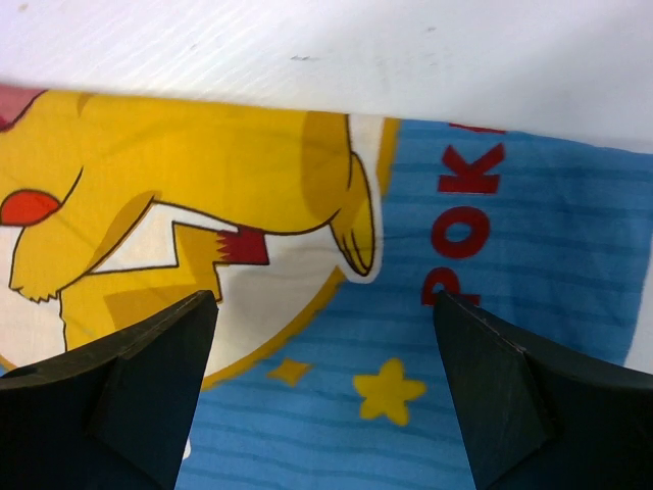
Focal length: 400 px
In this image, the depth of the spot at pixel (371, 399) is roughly 16 cm.
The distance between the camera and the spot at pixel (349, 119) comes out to 15 cm.
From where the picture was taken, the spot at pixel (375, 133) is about 15 cm away.
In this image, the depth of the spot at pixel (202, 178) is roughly 16 cm.
